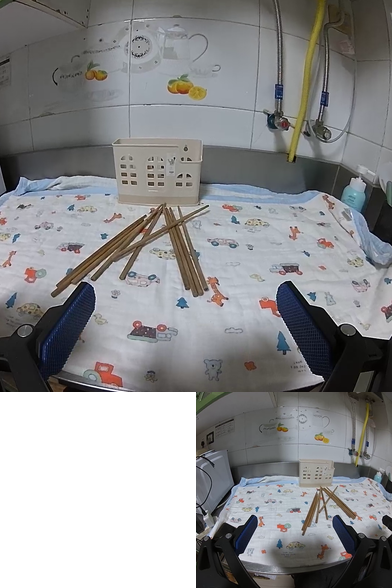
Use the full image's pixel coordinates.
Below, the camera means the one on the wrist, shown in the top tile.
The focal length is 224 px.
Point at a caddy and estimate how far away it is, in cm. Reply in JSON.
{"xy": [158, 172], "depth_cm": 46.6}
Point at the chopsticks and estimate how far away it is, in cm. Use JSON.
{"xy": [147, 241], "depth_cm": 39.0}
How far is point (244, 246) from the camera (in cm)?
39.4
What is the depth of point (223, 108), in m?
0.525
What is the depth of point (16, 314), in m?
0.231
